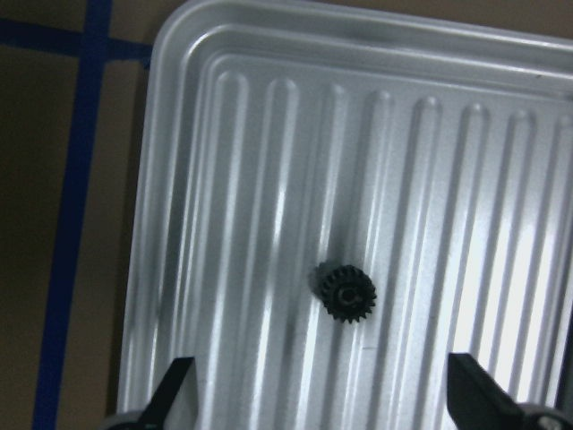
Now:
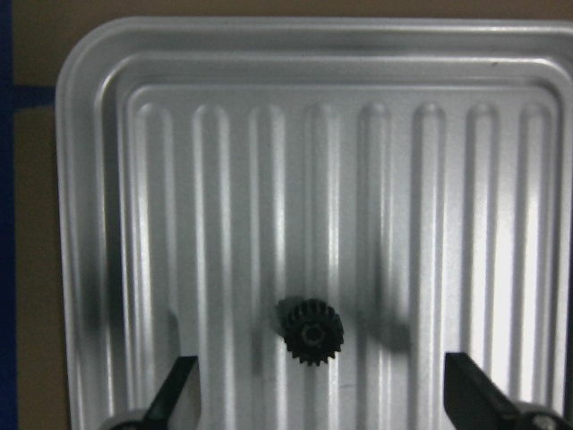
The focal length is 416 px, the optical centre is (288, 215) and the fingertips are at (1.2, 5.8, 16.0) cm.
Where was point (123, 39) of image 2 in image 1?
[216, 9]
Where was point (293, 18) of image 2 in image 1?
[370, 11]
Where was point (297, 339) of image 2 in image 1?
[334, 298]
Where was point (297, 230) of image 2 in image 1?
[345, 202]
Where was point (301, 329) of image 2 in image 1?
[338, 290]
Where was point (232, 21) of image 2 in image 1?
[318, 7]
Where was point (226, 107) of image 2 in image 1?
[297, 82]
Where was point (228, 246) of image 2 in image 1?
[282, 208]
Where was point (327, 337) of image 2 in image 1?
[360, 299]
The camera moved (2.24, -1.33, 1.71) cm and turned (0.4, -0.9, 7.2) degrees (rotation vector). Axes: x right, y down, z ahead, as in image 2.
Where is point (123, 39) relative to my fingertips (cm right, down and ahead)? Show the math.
Same point in image 1: (216, 9)
Lens distortion: small
Without the rotation = (216, 9) rotated by (-0.4, 0.9, -7.2) degrees = (198, 23)
Parallax in x = 198 - 123 = 75 px
Pixels from centre = 198 - 288 = -90 px
Depth = (focal length × move right - pixels from centre × move ahead) / parallax = (416 × 2.24 - (-90) × 1.71) / 75 = (931.84 - (-153.9)) / 75 = 1085.74 / 75 = 14.5 cm
Right of the camera = (x - centre x) × depth / focal length = (123 - 288) × 14.5 / 416 = -5.8 cm
Down from the camera = (y - centre y) × depth / focal length = (39 - 215) × 14.5 / 416 = -6.1 cm
Offset = (right, down, depth) - fingertips = (-5.8, -6.1, 14.5) - (1.2, 5.8, 16.0) = (-7.0, -11.9, -1.5) cm
Between the fingers? no
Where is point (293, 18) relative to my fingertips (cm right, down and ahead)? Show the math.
Same point in image 1: (370, 11)
Lens distortion: small
Without the rotation = (370, 11) rotated by (-0.4, 0.9, -7.2) degrees = (350, 5)
Parallax in x = 350 - 293 = 57 px
Pixels from centre = 350 - 288 = 62 px
Depth = (focal length × move right - pixels from centre × move ahead) / parallax = (416 × 2.24 - 62 × 1.71) / 57 = (931.84 - 106.02) / 57 = 825.82 / 57 = 14.5 cm
Right of the camera = (x - centre x) × depth / focal length = (293 - 288) × 14.5 / 416 = 0.2 cm
Down from the camera = (y - centre y) × depth / focal length = (18 - 215) × 14.5 / 416 = -6.9 cm
Offset = (right, down, depth) - fingertips = (0.2, -6.9, 14.5) - (1.2, 5.8, 16.0) = (-1.0, -12.7, -1.5) cm
Between the fingers? no
